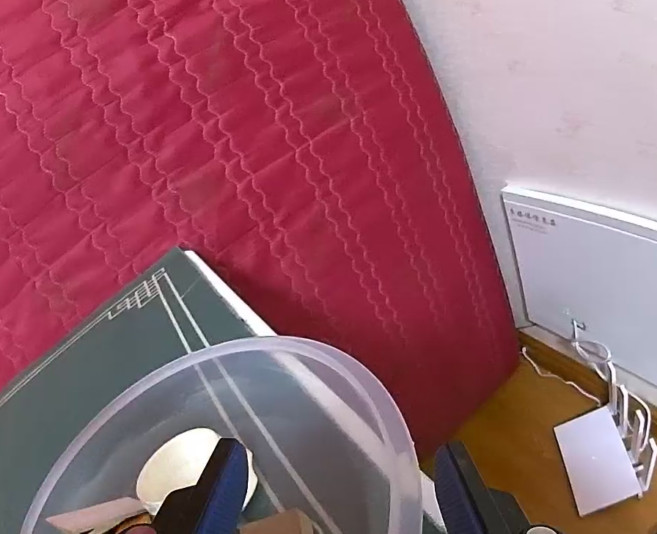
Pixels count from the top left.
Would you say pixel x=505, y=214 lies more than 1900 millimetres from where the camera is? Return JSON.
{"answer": false}
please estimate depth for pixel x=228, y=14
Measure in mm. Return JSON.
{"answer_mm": 539}
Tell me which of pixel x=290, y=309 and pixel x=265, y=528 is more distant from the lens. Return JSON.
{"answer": "pixel x=290, y=309"}
